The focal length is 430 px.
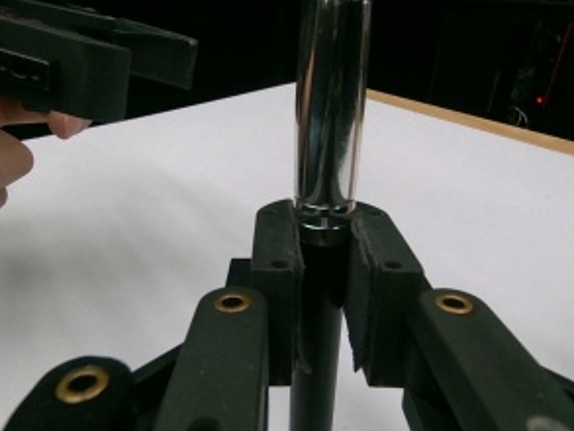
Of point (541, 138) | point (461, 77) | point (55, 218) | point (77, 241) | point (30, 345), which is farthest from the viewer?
point (461, 77)

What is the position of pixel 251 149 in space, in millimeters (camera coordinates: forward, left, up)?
(412, 34, 63)

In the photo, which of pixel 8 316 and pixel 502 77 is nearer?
pixel 8 316

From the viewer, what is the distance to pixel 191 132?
0.455 meters

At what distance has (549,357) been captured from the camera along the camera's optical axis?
0.193 m

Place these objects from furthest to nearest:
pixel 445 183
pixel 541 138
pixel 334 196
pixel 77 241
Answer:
1. pixel 541 138
2. pixel 445 183
3. pixel 77 241
4. pixel 334 196

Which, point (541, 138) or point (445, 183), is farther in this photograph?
point (541, 138)

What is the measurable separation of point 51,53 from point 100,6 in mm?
1075

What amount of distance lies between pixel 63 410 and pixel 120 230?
0.847ft

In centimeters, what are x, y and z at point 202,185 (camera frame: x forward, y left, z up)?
(35.1, 7.0, 2.5)

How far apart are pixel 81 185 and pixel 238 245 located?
166mm

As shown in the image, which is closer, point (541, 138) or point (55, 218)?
point (55, 218)

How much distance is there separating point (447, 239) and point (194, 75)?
114.4 cm

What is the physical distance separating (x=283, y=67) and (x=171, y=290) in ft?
4.438

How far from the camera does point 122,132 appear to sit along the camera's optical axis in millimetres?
454

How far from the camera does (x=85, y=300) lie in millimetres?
231

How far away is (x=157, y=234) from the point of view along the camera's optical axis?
11.35 inches

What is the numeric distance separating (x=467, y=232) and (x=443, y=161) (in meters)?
0.117

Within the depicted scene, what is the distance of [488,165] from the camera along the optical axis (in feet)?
1.234

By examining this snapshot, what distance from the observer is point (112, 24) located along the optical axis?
0.197 m

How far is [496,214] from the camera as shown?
0.998 ft

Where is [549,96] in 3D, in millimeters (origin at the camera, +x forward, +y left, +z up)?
(1807, -1108, 500)

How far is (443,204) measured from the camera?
0.316 metres
